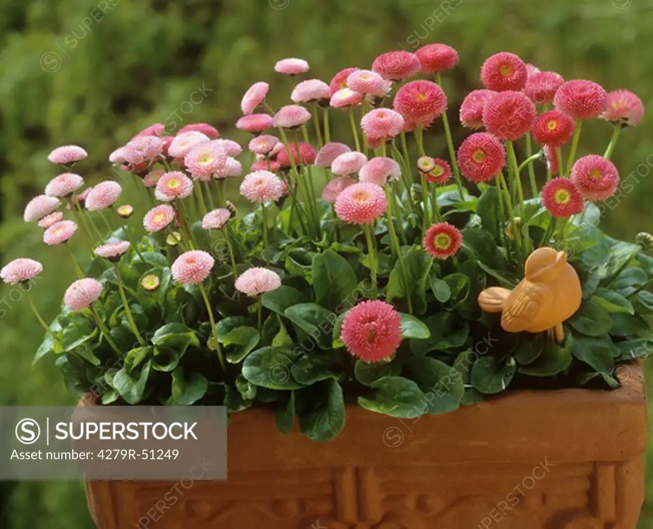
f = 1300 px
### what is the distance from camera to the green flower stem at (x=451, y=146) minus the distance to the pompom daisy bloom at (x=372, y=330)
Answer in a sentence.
The green flower stem at (x=451, y=146) sits 142 millimeters further back.

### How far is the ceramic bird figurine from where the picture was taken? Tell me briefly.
Around 841 millimeters.

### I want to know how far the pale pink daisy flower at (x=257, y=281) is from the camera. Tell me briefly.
About 855 millimeters from the camera.

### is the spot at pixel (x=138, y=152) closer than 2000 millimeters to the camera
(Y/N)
Y

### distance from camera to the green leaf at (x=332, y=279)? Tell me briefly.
913 millimeters or so.

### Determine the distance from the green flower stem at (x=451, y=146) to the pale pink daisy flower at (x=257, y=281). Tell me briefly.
Around 203 millimeters, point to point.

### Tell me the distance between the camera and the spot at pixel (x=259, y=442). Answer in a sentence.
Its depth is about 877 millimeters.

